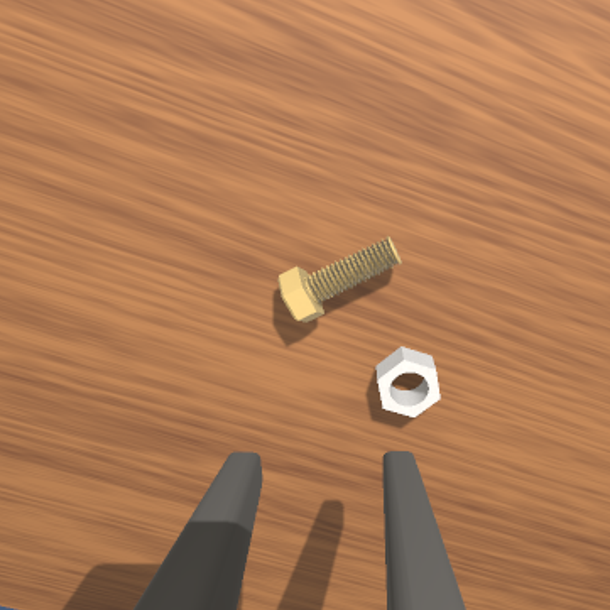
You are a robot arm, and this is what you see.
Please compute the straight-line distance between the point at (x=222, y=413) and the nut at (x=413, y=396). Report lengths in cm. Number only.
5.6
Please compute the straight-line distance between the bolt at (x=333, y=279) and the point at (x=470, y=323). Report lengths in cm. Number only.
4.1
Please compute the straight-line distance between the point at (x=424, y=550) and the point at (x=592, y=462). Report lengths in cm. Number only.
10.7
Please compute the straight-line distance between the point at (x=141, y=119) and the point at (x=65, y=528). Report lengths in cm. Number only.
13.1
Can you tell how far the nut at (x=413, y=396) is from the camera, in cm? Number only.
15.7
Which object, the bolt at (x=333, y=279) or the point at (x=592, y=462), has more distance to the camera?
point at (x=592, y=462)
How far away from the viewer does the point at (x=330, y=98) sit, in cm? Number only.
13.3
